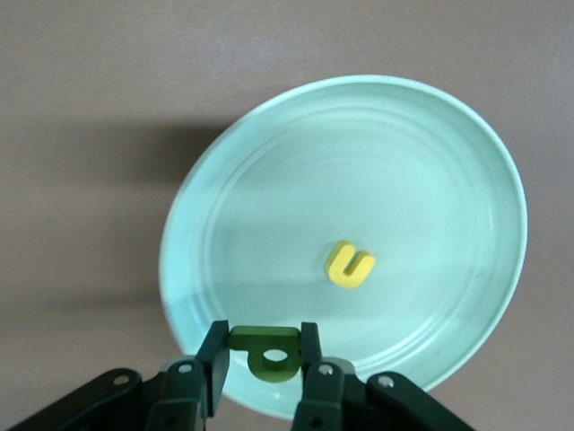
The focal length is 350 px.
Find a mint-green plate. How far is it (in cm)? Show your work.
Location: (381, 163)
Edges: (176, 198), (524, 250)
Size in the image = √((524 - 176)² + (250 - 198)²) = 352 px
Physical size ≈ 19.0 cm
Depth = focal length × physical size / size in the image = 350 × 19.0 / 352 = 18.9 cm
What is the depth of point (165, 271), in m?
0.174
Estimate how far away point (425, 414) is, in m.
0.094
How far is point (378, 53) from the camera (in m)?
0.177
